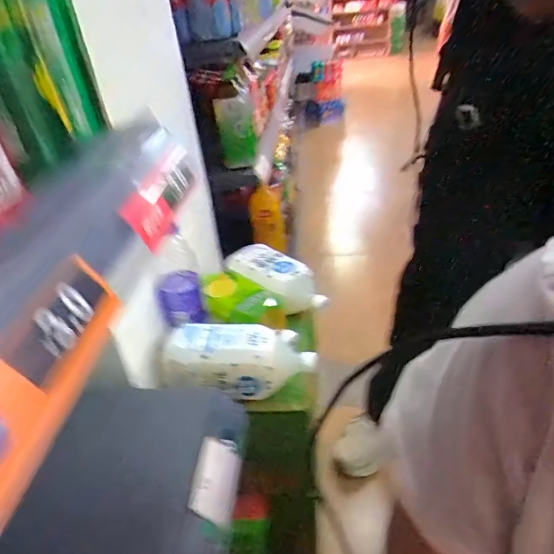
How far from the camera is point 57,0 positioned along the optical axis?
0.238 meters

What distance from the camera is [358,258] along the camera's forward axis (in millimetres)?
2555

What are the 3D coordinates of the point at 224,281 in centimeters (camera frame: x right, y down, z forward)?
(-9.0, 0.7, 74.0)

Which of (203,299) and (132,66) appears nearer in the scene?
(203,299)

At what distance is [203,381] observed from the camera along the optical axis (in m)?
0.602

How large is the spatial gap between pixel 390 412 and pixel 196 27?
0.874 m

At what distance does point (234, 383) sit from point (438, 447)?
0.376 m

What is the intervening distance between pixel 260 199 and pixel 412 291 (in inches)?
25.62

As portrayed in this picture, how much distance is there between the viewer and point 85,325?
6.63 inches

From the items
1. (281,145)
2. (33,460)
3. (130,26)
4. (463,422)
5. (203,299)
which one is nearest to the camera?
(33,460)

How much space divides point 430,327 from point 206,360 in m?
0.418

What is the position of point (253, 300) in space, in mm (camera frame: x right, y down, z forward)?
(-37, 37, 684)

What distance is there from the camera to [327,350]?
4.173 ft

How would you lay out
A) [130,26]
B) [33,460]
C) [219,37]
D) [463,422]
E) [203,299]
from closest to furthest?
[33,460] < [463,422] < [203,299] < [130,26] < [219,37]

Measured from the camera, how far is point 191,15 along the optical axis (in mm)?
864

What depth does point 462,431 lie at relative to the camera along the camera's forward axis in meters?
0.258

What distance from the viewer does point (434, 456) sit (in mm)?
265

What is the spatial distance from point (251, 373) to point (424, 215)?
38.0 cm

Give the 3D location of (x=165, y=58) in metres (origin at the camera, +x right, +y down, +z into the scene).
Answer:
(-0.207, -0.406, 0.797)

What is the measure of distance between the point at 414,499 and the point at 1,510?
0.243 metres

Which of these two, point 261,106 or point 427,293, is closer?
point 427,293

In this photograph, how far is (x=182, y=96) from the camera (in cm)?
85.9

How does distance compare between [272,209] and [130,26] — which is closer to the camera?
[130,26]
